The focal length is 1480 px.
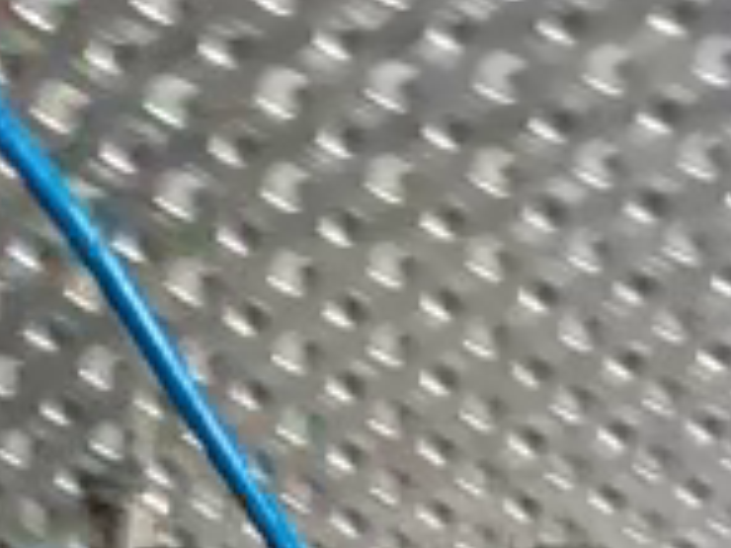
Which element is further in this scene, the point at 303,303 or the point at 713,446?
the point at 713,446

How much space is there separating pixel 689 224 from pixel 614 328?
0.03 meters

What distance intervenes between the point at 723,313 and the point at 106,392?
0.13 m

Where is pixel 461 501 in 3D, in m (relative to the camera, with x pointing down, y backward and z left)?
(0.051, -0.332, -0.022)

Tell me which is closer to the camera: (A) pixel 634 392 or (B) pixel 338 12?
(B) pixel 338 12

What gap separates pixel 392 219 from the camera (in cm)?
28.8

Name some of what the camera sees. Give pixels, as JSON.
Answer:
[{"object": "blue cable", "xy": [56, 204]}]

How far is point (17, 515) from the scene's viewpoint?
0.32m

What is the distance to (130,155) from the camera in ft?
0.91

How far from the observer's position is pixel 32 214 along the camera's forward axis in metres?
0.28

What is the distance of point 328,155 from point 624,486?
0.364 ft

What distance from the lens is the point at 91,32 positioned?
0.26 m

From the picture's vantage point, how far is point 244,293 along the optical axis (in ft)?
0.97

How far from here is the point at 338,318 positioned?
301 mm

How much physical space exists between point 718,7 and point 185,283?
11.2 cm

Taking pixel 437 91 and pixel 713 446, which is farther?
pixel 713 446

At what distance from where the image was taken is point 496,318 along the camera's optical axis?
304 mm

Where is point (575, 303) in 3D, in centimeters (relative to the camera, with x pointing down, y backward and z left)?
(0.6, -30.4, -4.3)
